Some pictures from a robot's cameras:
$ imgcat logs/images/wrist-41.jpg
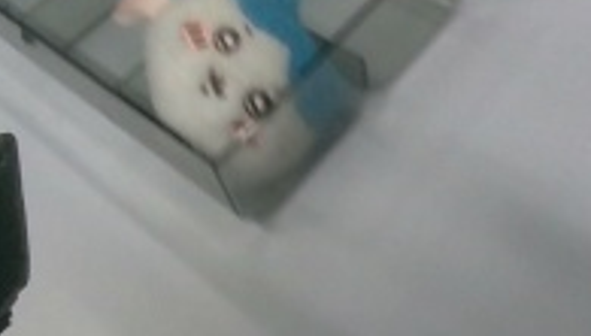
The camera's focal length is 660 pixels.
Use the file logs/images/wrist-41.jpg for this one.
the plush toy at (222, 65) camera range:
192mm
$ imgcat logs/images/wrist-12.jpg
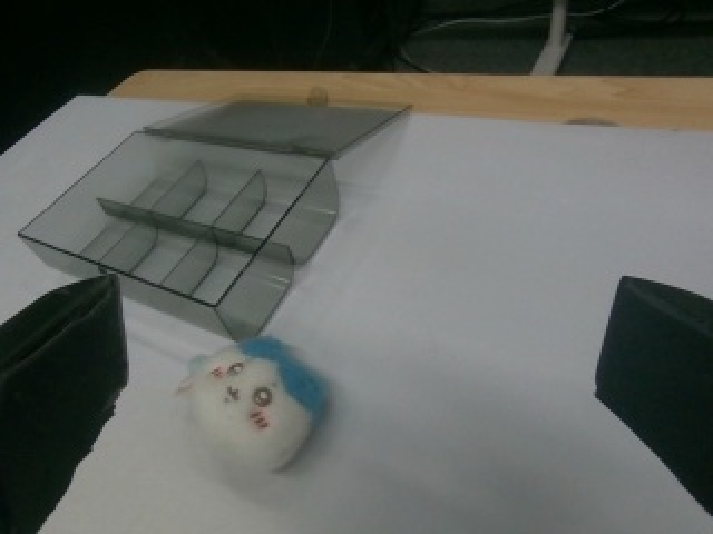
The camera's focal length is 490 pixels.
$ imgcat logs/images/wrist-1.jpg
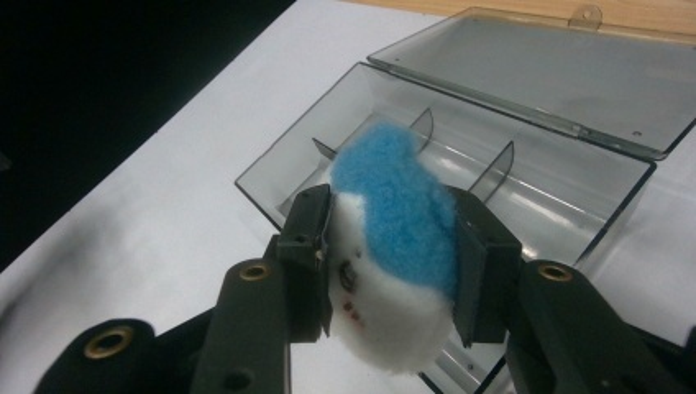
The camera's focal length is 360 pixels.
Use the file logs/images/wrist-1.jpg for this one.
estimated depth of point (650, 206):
171mm
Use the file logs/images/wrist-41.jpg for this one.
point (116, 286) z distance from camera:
204mm
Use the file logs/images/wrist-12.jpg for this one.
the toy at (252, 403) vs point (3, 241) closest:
the toy at (252, 403)
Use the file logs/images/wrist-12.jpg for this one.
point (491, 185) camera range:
320mm
